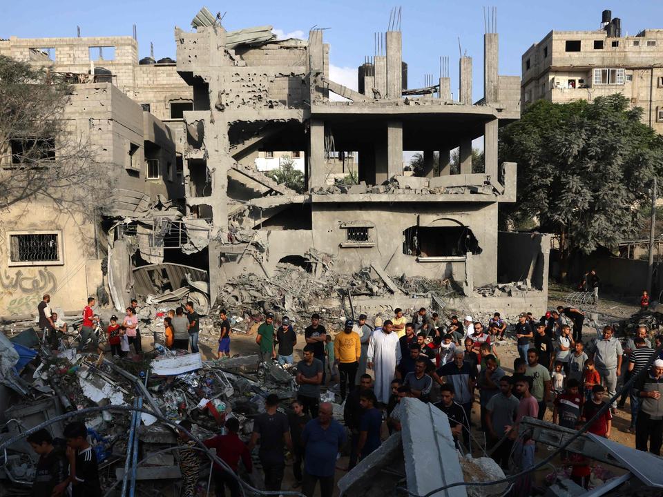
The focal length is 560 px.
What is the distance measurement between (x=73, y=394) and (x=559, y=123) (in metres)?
28.4

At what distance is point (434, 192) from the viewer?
21.1 metres

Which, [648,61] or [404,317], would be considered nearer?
[404,317]

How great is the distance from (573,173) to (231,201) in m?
16.1

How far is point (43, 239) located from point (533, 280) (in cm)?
1729

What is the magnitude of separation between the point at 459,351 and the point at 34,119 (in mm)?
16491

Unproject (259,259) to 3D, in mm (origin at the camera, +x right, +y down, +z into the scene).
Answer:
(-2401, 359, 18820)

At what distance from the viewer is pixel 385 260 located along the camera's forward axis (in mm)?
21334

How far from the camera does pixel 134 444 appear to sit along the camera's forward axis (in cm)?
674

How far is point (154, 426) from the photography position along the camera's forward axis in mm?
7167

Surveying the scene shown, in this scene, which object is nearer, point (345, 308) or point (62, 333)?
point (62, 333)

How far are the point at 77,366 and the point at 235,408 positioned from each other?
2536 mm

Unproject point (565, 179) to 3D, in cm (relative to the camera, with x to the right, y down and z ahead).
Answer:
(1102, -323, 2549)

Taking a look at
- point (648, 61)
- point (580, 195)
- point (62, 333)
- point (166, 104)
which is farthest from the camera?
point (648, 61)

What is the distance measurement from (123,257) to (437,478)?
16100 millimetres

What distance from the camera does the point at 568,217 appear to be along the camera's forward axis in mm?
25437

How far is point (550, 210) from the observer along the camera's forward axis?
26878mm

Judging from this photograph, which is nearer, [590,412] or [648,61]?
[590,412]

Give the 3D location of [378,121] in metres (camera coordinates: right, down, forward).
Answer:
(1.88, -5.07, 22.15)

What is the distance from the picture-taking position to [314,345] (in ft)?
31.9

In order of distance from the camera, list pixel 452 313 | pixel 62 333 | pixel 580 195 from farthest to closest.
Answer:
pixel 580 195 > pixel 452 313 > pixel 62 333

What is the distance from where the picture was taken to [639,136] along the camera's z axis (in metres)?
28.8

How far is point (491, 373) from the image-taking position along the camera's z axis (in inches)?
300
